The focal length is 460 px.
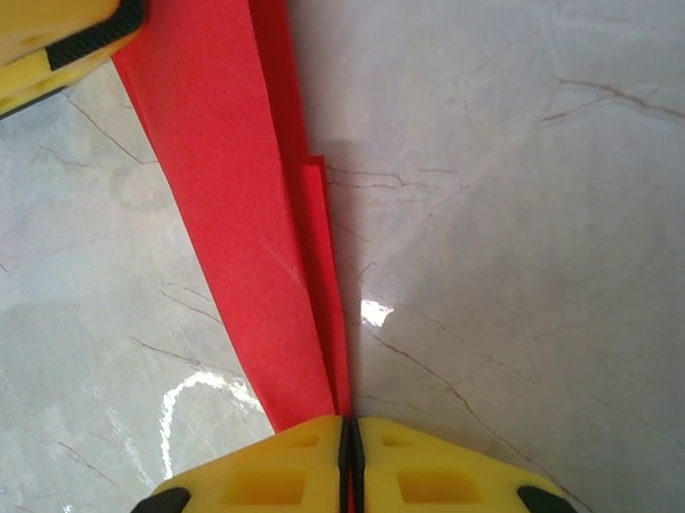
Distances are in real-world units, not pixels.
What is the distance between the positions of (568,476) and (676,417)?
19mm

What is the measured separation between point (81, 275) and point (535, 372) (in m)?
0.124

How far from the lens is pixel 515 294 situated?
0.230 ft

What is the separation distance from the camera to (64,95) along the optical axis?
0.118 metres

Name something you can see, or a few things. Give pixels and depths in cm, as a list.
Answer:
- long folded strip (239, 206): 9.0 cm

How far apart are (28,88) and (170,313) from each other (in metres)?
0.058

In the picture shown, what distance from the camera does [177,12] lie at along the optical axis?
0.085 metres

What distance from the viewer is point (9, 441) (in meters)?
0.193

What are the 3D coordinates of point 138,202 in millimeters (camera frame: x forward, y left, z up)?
(112, 50, 13)

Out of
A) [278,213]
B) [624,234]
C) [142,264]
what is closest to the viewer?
[624,234]

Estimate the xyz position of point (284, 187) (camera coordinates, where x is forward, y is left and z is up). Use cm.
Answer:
(8.2, 1.0, 1.2)

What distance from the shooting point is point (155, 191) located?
10.8 centimetres

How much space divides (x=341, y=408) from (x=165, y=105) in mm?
72

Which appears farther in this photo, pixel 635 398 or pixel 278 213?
pixel 278 213

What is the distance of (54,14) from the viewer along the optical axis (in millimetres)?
67

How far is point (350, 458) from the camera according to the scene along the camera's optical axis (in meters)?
0.082

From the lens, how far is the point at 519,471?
65 mm

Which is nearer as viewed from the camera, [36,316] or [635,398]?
[635,398]
